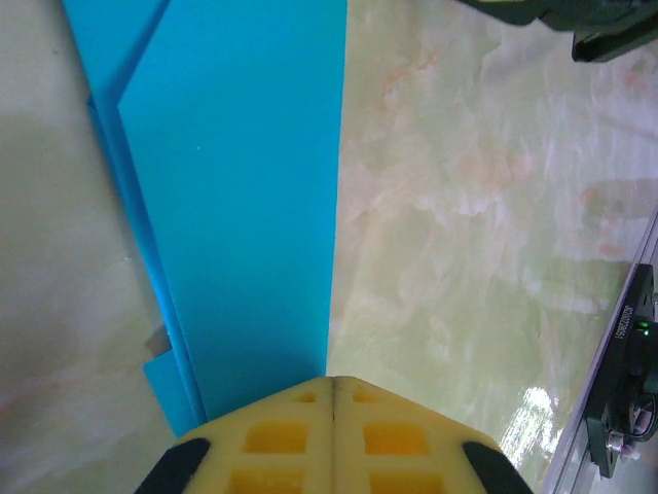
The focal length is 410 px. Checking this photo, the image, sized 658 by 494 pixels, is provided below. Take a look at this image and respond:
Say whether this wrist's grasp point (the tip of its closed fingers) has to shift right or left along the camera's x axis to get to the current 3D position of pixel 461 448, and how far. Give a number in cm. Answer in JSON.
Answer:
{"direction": "right", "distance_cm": 1.9}

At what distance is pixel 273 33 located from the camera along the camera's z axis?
75mm

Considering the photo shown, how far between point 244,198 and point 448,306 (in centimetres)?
9.1

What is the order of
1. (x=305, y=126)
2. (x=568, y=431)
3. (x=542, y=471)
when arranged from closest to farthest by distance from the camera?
(x=305, y=126) < (x=542, y=471) < (x=568, y=431)

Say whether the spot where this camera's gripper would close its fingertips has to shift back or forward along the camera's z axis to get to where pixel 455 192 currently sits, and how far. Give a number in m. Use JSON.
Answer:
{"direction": "forward", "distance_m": 0.044}

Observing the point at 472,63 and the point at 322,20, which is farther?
the point at 472,63

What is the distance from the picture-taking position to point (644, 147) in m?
0.386

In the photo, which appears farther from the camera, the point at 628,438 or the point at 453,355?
the point at 628,438

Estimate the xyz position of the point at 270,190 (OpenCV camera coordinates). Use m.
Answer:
(-0.011, -0.011, 0.077)

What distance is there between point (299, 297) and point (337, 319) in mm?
20

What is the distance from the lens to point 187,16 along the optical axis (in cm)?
6.5

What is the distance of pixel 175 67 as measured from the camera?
6.5 centimetres

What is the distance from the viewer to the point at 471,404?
15.4cm

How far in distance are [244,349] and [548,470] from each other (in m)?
0.229

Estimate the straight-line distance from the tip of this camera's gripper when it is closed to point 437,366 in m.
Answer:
0.055

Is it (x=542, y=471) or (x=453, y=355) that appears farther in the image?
(x=542, y=471)

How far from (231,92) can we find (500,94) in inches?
5.07

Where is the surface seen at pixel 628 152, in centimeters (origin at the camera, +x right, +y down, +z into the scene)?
(25.4, -7.9, 33.8)

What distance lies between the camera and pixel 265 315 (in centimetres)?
7.9

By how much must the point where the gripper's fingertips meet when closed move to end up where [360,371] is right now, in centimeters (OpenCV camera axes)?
(0.7, 0.3, 1.3)

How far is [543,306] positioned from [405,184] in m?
0.132

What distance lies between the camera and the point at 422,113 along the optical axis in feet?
0.404

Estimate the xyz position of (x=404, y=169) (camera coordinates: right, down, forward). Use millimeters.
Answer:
(22, -23, 118)

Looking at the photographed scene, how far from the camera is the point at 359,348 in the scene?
0.352 feet

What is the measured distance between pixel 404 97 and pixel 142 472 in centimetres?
10.9

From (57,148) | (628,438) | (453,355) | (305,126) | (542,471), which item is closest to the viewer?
(57,148)

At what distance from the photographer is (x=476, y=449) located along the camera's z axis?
2.41 inches
